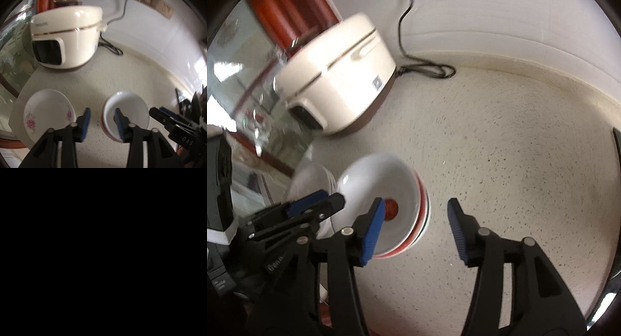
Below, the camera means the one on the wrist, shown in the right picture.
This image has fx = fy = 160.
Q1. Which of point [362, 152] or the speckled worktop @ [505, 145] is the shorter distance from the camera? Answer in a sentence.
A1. The speckled worktop @ [505, 145] is closer to the camera.

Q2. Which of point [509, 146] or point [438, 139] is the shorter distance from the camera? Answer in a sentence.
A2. Point [509, 146] is closer to the camera.

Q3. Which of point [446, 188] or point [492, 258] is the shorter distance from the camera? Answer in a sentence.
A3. Point [492, 258] is closer to the camera.

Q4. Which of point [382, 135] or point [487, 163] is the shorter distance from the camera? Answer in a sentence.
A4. Point [487, 163] is closer to the camera.

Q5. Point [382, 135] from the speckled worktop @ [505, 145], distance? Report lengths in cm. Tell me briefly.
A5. Around 20.8 cm.

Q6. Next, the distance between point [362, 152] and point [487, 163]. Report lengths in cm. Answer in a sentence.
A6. The distance is about 21.1 cm.

